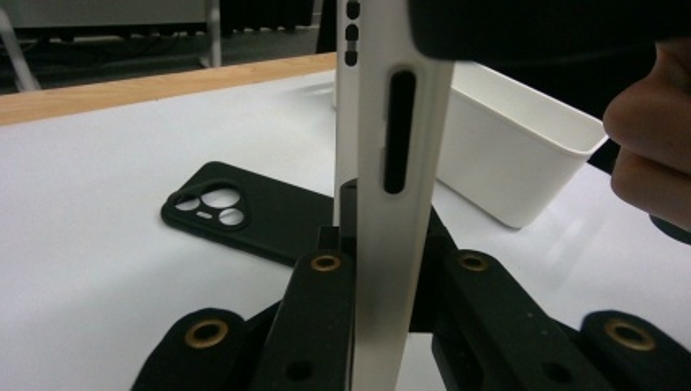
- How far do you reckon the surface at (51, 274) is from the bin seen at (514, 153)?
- ~33.9 centimeters.
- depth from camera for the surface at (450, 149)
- ~33.7 centimeters.
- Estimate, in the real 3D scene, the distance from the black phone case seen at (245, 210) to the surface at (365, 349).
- ~20.2 centimeters.
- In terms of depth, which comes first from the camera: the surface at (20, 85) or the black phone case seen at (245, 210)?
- The black phone case seen at (245, 210).
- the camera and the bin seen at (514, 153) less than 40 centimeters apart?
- Yes.
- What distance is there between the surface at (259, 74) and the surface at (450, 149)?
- ~31.8 centimeters.
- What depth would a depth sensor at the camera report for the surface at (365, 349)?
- ~8.4 centimeters.
